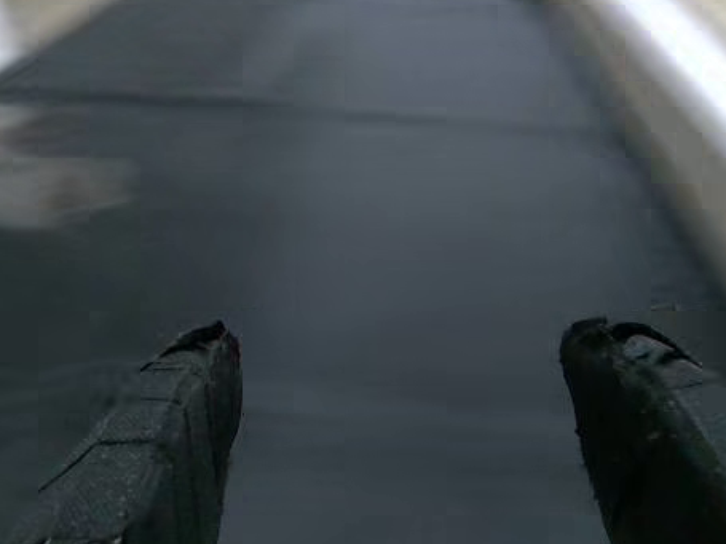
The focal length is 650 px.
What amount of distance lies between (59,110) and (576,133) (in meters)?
0.269

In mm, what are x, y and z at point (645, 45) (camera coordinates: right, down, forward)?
(149, -120, 343)

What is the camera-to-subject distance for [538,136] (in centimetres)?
33.4

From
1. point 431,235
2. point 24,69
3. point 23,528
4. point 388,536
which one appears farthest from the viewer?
point 24,69

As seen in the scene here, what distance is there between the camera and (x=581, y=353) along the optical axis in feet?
0.310

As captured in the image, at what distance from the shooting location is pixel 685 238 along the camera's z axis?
265 millimetres

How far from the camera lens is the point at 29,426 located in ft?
0.569

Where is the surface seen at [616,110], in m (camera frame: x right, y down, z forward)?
(0.142, -0.090, 0.364)

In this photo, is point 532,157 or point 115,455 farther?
point 532,157

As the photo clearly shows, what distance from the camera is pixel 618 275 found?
0.798 ft

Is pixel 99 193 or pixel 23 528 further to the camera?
pixel 99 193

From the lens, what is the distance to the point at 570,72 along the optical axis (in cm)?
40.6

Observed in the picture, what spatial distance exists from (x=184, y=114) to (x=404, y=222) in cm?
14.3

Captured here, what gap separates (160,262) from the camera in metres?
0.234

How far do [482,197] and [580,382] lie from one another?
0.197 metres

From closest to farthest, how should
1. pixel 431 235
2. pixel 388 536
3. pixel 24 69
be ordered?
1. pixel 388 536
2. pixel 431 235
3. pixel 24 69

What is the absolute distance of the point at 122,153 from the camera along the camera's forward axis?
0.970 feet

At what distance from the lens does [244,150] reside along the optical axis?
11.98 inches

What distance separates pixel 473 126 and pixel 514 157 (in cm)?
3.5

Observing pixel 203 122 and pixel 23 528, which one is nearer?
pixel 23 528

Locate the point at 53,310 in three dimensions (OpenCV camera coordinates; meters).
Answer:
(-0.103, 0.013, 0.210)

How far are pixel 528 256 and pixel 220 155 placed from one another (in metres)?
0.147

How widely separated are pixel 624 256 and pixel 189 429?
0.714 feet
